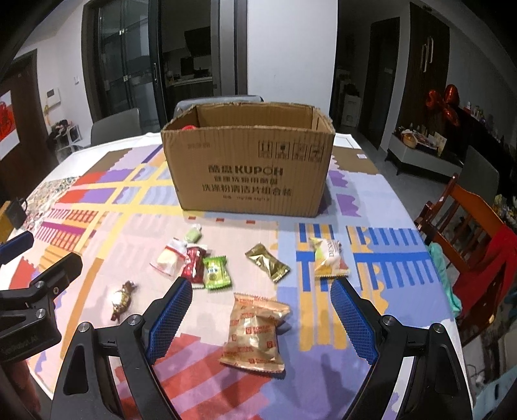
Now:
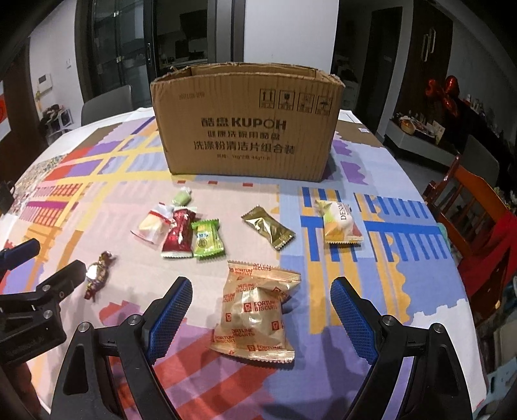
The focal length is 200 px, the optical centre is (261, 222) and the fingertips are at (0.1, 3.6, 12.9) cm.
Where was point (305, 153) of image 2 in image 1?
[300, 194]
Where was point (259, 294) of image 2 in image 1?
[257, 320]
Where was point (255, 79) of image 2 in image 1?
[254, 133]
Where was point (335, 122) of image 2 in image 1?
[327, 167]
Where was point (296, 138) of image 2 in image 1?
[292, 183]
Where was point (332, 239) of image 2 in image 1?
[321, 273]
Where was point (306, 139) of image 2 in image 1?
[301, 183]
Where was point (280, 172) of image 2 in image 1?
[279, 210]
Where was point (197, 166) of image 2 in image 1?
[206, 204]
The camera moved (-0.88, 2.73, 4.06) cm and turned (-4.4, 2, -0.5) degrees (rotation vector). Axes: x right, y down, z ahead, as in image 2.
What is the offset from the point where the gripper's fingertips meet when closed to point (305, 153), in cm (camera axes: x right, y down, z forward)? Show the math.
In image 1: (300, 194)
Lens distortion: too large to triangulate
Depth by eye ≈ 24.4 cm
Right of the camera ≈ 5.7 cm
Down from the camera ≈ -9.0 cm
Offset = (right, down, depth) - fingertips = (5.7, -9.0, 24.4) - (0.1, 3.6, 12.9) = (5.6, -12.6, 11.5) cm
Would the fingertips close on that exact spot? no
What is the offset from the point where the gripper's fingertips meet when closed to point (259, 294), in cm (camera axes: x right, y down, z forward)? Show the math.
In image 1: (257, 320)
Lens distortion: small
Without the rotation = (257, 320) rotated by (4.4, -2, 0.5) degrees = (249, 302)
Shift in x = 249 - 259 = -10 px
Pixels from centre = 249 - 261 = -12 px
Depth = (focal length * move right - pixels from centre * move ahead) / shift = (200 * (-0.88) - (-12) * 4.06) / (-10) = (-176 - (-48.72)) / (-10) = -127.28 / (-10) = 12.7 cm
Right of the camera ≈ -0.1 cm
Down from the camera ≈ 4.8 cm
Offset = (right, down, depth) - fingertips = (-0.1, 4.8, 12.7) - (0.1, 3.6, 12.9) = (-0.2, 1.2, -0.2) cm
Would the fingertips close on that exact spot? maybe
